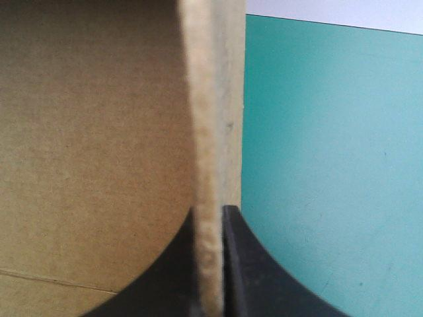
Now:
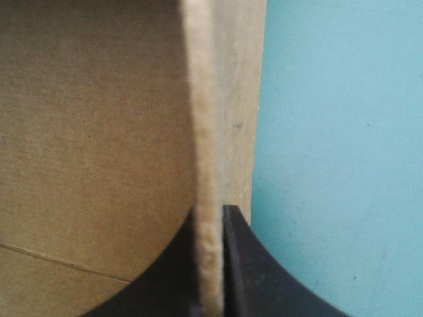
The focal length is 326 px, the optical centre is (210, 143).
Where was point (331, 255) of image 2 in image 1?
[340, 262]
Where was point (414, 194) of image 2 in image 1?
[419, 215]
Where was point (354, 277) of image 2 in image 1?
[360, 283]
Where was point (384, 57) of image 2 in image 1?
[398, 96]
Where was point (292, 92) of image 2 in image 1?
[315, 122]
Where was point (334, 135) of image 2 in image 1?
[350, 160]
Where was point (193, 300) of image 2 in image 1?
on the gripper
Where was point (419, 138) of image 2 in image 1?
out of view
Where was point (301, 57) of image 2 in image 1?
[325, 94]
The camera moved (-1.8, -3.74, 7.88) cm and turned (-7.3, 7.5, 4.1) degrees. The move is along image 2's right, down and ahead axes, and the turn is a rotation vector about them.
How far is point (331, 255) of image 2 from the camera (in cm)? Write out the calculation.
In image 1: (340, 262)
Lens distortion: small
With the camera's turn undone = (340, 262) rotated by (7.3, -7.5, -4.1) degrees = (295, 206)
Parallax in y = 206 - 255 = -49 px
Pixels from centre = 206 - 143 = 63 px
Depth = (focal length * move down - pixels from centre * move ahead) / parallax = (326 * (-3.74) - 63 * 7.88) / (-49) = (-1219.24 - 496.44) / (-49) = -1715.68 / (-49) = 35.0 cm
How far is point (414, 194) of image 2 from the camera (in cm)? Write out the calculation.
In image 1: (419, 215)
Lens distortion: small
With the camera's turn undone = (419, 215) rotated by (7.3, -7.5, -4.1) degrees = (363, 157)
Parallax in x = 363 - 414 = -51 px
Pixels from centre = 363 - 210 = 153 px
Depth = (focal length * move right - pixels from centre * move ahead) / parallax = (326 * (-1.8) - 153 * 7.88) / (-51) = (-586.8 - 1205.64) / (-51) = -1792.44 / (-51) = 35.1 cm
